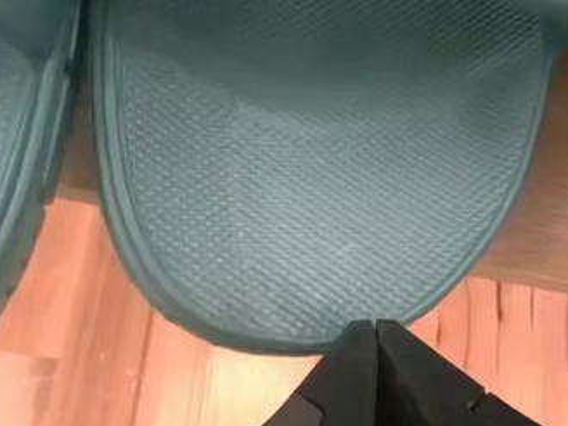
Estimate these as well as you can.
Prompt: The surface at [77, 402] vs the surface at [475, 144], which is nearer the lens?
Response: The surface at [475, 144].

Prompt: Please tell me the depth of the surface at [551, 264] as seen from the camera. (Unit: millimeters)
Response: About 138 millimeters.

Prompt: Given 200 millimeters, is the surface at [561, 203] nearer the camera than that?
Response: Yes.

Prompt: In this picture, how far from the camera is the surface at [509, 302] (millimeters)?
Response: About 295 millimeters.

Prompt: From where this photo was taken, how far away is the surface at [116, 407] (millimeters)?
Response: About 237 millimeters.

